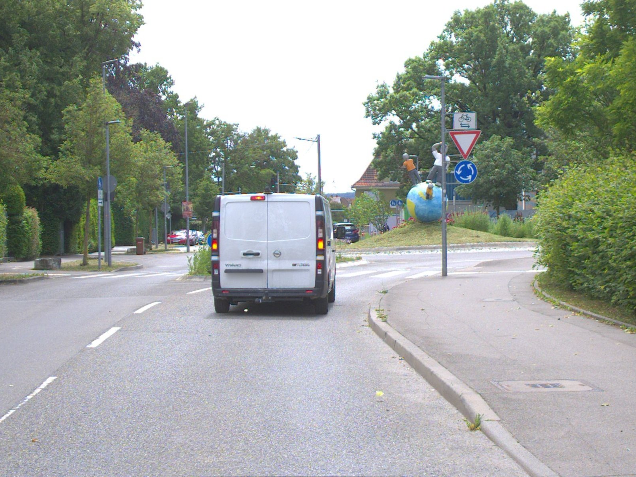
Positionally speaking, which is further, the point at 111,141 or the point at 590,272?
the point at 111,141

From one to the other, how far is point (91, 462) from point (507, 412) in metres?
3.33

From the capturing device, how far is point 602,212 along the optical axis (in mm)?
21097

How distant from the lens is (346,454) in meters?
8.95

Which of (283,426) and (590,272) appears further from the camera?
(590,272)

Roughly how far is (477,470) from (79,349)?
8211 mm

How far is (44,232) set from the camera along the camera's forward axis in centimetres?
5895

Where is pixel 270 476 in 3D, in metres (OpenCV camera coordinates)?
(-0.28, 1.41, 8.14)

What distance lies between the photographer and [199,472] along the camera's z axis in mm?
8302

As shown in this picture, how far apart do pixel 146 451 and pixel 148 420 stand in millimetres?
1369

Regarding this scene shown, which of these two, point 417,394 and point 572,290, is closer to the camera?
point 417,394

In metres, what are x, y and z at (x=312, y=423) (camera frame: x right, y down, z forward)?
(-0.04, 1.39, 10.28)

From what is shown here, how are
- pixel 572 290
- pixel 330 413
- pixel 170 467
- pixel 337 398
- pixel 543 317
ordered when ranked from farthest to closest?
pixel 572 290 → pixel 543 317 → pixel 337 398 → pixel 330 413 → pixel 170 467

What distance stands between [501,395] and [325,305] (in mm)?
10547

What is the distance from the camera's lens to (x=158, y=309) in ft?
75.6

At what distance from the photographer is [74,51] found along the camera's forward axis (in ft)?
233

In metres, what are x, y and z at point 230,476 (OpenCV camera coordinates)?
(-0.52, 1.41, 8.08)

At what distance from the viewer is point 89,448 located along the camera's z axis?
30.1 feet

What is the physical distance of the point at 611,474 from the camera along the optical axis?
8.04 meters

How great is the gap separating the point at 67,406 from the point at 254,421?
1.70 meters

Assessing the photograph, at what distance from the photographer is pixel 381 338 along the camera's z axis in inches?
698

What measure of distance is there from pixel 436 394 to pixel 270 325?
313 inches

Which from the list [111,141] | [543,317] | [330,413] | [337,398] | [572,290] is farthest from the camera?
[111,141]
